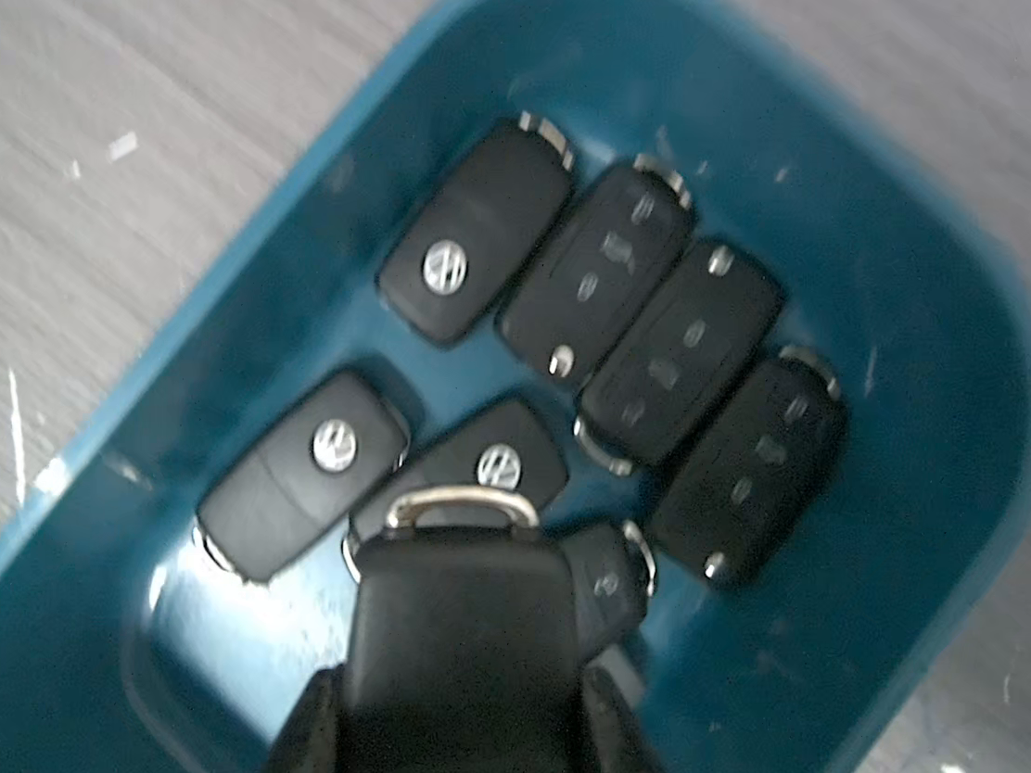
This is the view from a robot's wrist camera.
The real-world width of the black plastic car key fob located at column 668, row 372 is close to 3.0 cm.
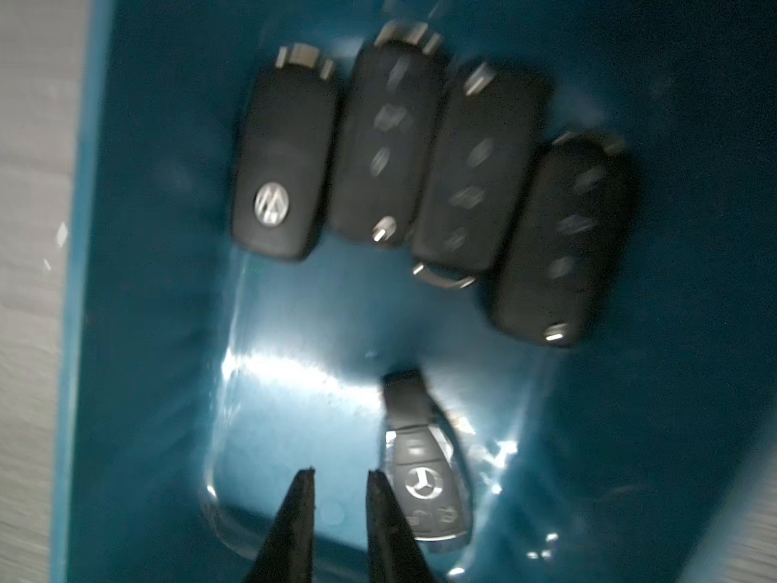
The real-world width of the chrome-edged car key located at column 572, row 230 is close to 3.2 cm.
